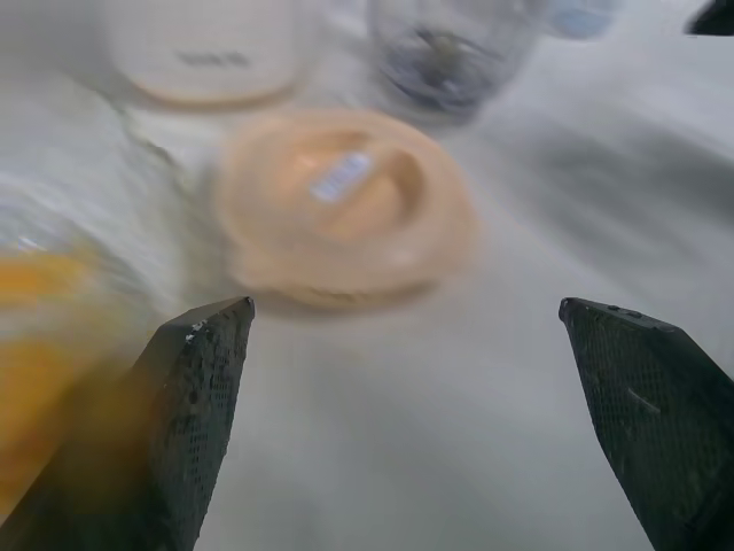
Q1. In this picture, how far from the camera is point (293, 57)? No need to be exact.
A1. ~0.28m

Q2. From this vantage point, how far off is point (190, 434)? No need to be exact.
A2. ~0.07m

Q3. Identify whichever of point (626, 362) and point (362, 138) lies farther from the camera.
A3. point (362, 138)

